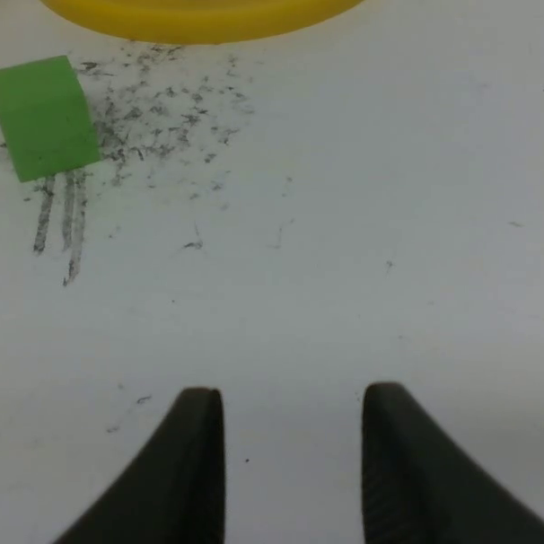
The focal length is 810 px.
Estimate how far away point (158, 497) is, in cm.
8.4
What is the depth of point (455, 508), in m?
0.082
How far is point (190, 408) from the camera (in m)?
0.109
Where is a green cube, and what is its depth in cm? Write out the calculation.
Pixel: (37, 92)
Endpoints: (27, 64), (61, 172)
Span in the image = √((61 - 27)² + (172 - 64)²) = 113 px
Actual span ≈ 4.6 cm
Depth = focal length · actual span / span in the image = 810 · 4.6 / 113 = 33.0 cm
